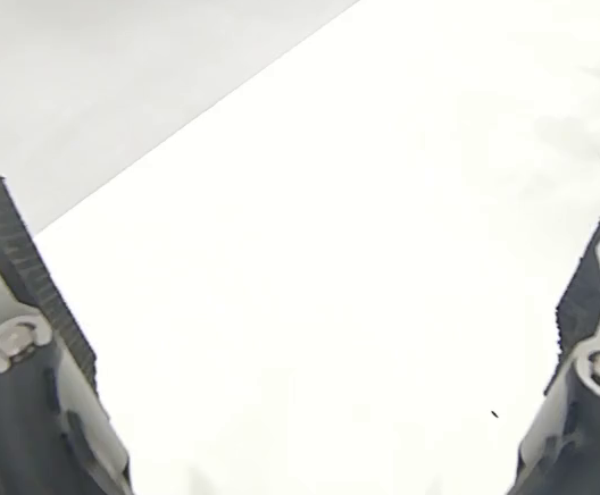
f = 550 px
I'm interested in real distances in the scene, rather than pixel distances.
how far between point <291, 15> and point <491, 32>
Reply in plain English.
About 122.0cm, straight-line.

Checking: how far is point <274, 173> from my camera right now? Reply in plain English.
Point <274, 173> sits about 41.9cm away.

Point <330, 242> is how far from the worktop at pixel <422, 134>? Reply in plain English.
Best guess: 14.4cm.

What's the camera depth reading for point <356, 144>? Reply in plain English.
44.4cm.

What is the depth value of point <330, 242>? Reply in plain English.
Approximately 38.4cm.

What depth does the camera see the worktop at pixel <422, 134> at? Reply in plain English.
About 45.6cm.

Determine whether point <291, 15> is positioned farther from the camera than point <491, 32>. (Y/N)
Y

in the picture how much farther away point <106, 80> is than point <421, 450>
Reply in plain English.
It's 112.2cm deeper.

